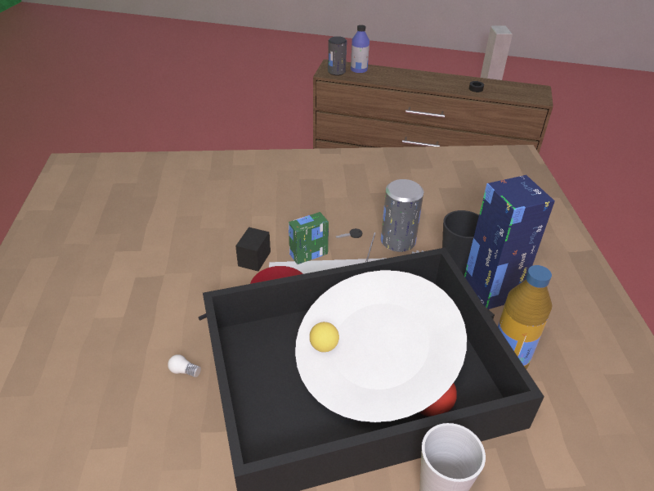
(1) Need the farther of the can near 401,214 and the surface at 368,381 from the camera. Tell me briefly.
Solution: The can near 401,214 is farther.
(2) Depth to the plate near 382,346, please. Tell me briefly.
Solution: Depth: 815 mm.
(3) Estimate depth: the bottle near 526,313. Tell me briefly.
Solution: Depth: 774 mm.
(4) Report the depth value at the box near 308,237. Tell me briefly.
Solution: The depth is 997 mm.
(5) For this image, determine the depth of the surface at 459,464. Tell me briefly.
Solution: The depth is 694 mm.
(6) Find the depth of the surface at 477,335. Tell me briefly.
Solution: The camera is 865 mm from the surface at 477,335.
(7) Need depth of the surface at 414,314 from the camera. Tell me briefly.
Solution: I'd say 837 mm.
